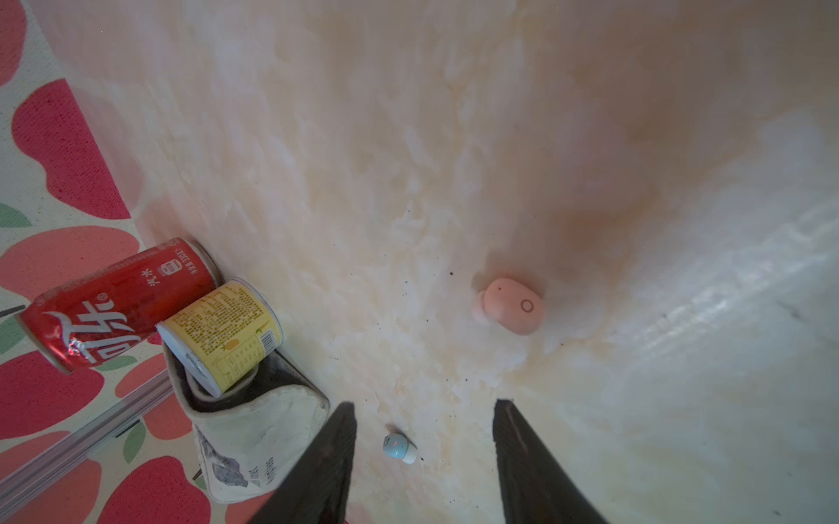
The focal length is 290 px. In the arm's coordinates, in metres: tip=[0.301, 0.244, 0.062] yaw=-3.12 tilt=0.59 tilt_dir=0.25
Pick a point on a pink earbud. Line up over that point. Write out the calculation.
Pink earbud: pixel (508, 304)
Going straight down, the gripper lands at: (485, 321)
Error right in the image: about 0.009 m
Error up in the image: about 0.019 m
Image right, in the arm's axes = (cos(yaw), sin(yaw)) = (cos(-3.12), sin(-3.12)) = (-1.000, -0.022)
Image up, in the arm's axes = (-sin(yaw), cos(yaw)) = (0.022, -1.000)
Move = error right * image right + error up * image up = 0.009 * (-1.000, -0.022) + 0.019 * (0.022, -1.000) = (-0.009, -0.019) m
Target = tip + move = (0.301, 0.244) + (-0.009, -0.019) = (0.292, 0.225) m
Distance to move = sqrt((-0.009)^2 + (-0.019)^2) = 0.021 m
Lined up before the move (within 0.02 m)? 0.021 >= 0.02, so no
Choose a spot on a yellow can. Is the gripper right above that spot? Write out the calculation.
Yellow can: pixel (223, 333)
Going straight down, the gripper lands at: (485, 321)
Error right in the image: about -0.193 m
Error up in the image: about -0.086 m
Image right, in the arm's axes = (cos(yaw), sin(yaw)) = (cos(-3.12), sin(-3.12)) = (-1.000, -0.022)
Image up, in the arm's axes = (-sin(yaw), cos(yaw)) = (0.022, -1.000)
Move = error right * image right + error up * image up = -0.193 * (-1.000, -0.022) + (-0.086) * (0.022, -1.000) = (0.191, 0.090) m
Target = tip + move = (0.301, 0.244) + (0.191, 0.090) = (0.492, 0.334) m
Distance to move = sqrt(0.191^2 + 0.090^2) = 0.211 m
Lined up (within 0.02 m)? 0.211 >= 0.02, so no
